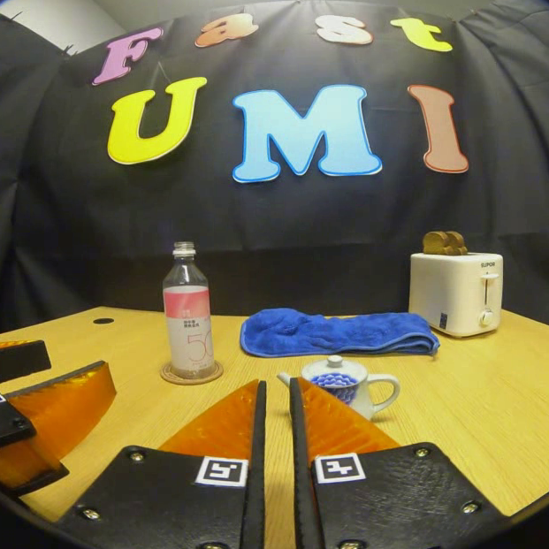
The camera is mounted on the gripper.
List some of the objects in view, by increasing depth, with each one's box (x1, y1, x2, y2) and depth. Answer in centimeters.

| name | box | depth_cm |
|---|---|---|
| blue and white teapot | [278, 355, 400, 419] | 21.3 |
| plastic bottle | [163, 241, 216, 379] | 33.5 |
| white toaster | [408, 253, 503, 337] | 41.9 |
| blue towel | [240, 309, 439, 357] | 48.8 |
| orange letter | [408, 85, 469, 173] | 64.6 |
| blue letter M | [233, 85, 382, 183] | 66.5 |

